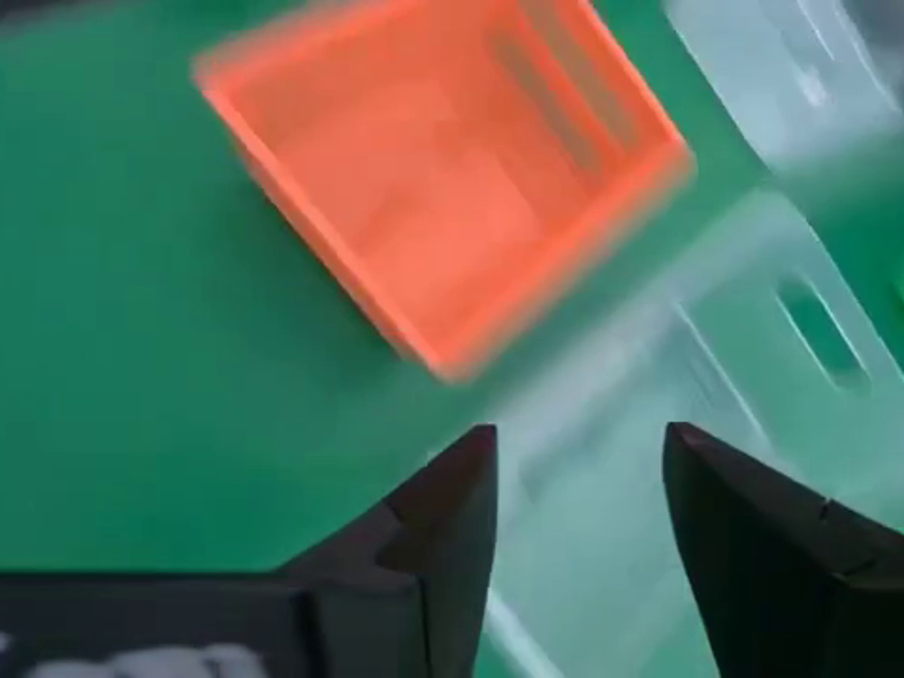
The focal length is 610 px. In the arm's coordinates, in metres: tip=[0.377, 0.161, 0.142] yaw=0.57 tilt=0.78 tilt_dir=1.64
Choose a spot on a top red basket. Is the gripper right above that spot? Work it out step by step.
Top red basket: at (462, 144)
Spot straight below the gripper: (388, 493)
Offset right in the picture ≈ 0.021 m
Offset up in the picture ≈ 0.153 m
Picture right, in the arm's axes = (cos(yaw), sin(yaw)) = (cos(0.57), sin(0.57)) = (0.842, 0.540)
Picture up, in the arm's axes = (-sin(yaw), cos(yaw)) = (-0.540, 0.842)
Move = offset right × picture right + offset up × picture up = 0.021 × (0.842, 0.540) + 0.153 × (-0.540, 0.842) = (-0.065, 0.140) m
Target = tip + move = (0.377, 0.161) + (-0.065, 0.140) = (0.312, 0.301) m
Length of the move = √((-0.065)² + 0.140²) = 0.154 m
Lined up (within 0.02 m)? 0.154 ≥ 0.02, so no
